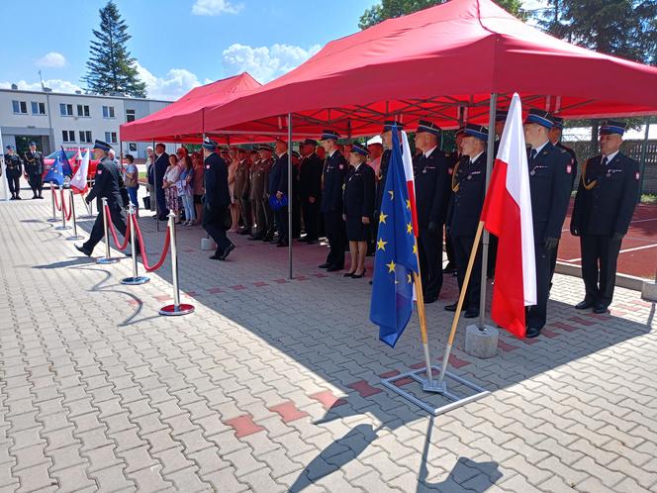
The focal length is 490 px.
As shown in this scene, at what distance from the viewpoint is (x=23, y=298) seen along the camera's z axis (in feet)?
20.0

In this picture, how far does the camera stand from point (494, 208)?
3.41 metres

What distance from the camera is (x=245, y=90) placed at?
10523mm

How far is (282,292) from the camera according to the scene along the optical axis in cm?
634

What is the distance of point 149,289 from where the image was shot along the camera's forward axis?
653 cm

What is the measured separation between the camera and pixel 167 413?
3355 millimetres

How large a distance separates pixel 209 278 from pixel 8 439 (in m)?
4.14

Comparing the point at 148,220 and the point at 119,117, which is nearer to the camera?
the point at 148,220

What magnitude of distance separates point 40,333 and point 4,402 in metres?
1.53

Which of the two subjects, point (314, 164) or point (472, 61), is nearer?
point (472, 61)

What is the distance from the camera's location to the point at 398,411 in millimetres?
3355

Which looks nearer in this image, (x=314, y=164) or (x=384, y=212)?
(x=384, y=212)

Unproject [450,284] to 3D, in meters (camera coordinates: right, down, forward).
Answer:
(1.73, 0.54, 6.88)

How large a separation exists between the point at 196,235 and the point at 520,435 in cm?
925

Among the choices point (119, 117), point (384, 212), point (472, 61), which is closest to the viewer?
point (384, 212)

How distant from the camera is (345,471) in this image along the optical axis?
2.70m

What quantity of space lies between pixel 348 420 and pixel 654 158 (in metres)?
19.6

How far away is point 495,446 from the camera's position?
2.95 m

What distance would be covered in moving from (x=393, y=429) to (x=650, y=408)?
6.20 feet

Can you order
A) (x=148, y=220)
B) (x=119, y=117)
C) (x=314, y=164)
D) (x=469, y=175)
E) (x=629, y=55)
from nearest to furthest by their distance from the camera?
(x=469, y=175) < (x=314, y=164) < (x=148, y=220) < (x=629, y=55) < (x=119, y=117)

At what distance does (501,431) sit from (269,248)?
6850 millimetres

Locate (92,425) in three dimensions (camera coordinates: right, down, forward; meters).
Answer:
(-1.55, 1.17, 3.20)

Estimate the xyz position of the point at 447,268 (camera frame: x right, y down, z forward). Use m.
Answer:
(1.87, 0.35, 7.64)
